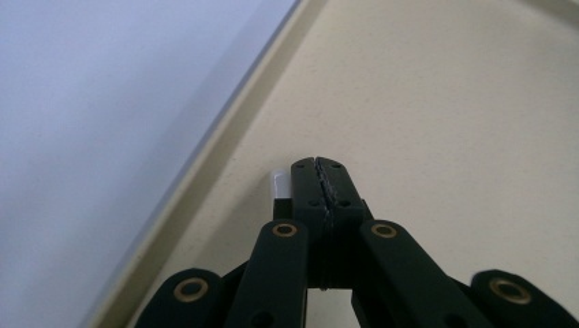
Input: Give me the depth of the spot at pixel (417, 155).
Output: ~13.1 cm
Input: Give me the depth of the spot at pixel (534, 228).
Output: ~12.8 cm
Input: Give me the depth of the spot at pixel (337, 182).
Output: ~8.5 cm
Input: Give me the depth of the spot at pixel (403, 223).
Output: ~12.1 cm
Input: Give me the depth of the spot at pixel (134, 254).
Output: ~10.6 cm
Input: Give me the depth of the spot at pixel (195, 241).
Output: ~10.8 cm
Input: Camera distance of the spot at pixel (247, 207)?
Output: ~11.4 cm
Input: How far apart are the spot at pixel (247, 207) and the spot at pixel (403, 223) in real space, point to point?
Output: ~6.3 cm
